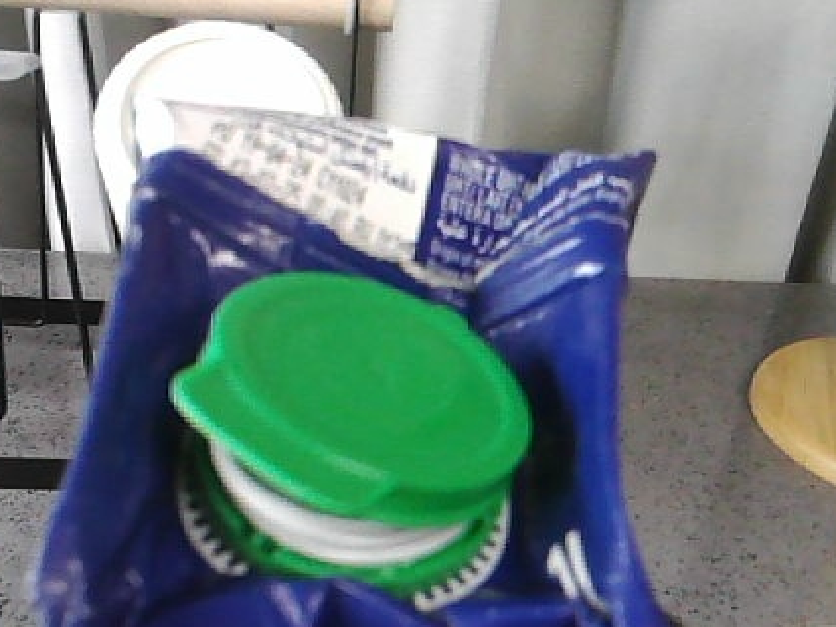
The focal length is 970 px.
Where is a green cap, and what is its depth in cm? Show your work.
Pixel: (346, 388)
Edges: (207, 343), (518, 459)
Apparent span = √((518 - 207)² + (459 - 343)²) = 332 px
Real span ≈ 2.7 cm
Depth = focal length · real span / apparent span = 970 · 2.7 / 332 = 7.9 cm
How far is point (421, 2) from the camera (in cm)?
46.8
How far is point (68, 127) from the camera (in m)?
0.49
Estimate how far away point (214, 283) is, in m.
0.09
